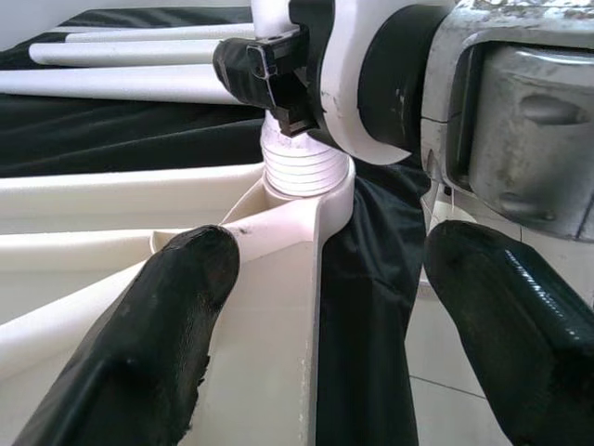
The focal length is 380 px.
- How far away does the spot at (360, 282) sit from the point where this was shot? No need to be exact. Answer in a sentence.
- The range from the camera to the spot at (360, 282) is 250mm.
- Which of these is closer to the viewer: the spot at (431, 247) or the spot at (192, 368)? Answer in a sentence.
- Of the spot at (192, 368) and the spot at (431, 247), the one nearer the lens is the spot at (192, 368).
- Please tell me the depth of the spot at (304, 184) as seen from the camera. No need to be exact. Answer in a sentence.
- The camera sees the spot at (304, 184) at a depth of 240mm.
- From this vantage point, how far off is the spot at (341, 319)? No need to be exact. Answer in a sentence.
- Measured from the camera, the spot at (341, 319) is 229mm away.
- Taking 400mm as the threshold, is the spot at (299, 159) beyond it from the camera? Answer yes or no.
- no
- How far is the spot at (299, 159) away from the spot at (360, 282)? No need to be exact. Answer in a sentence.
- The vector from the spot at (299, 159) to the spot at (360, 282) has a length of 91mm.
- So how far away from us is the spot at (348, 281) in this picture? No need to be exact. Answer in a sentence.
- The depth of the spot at (348, 281) is 251mm.
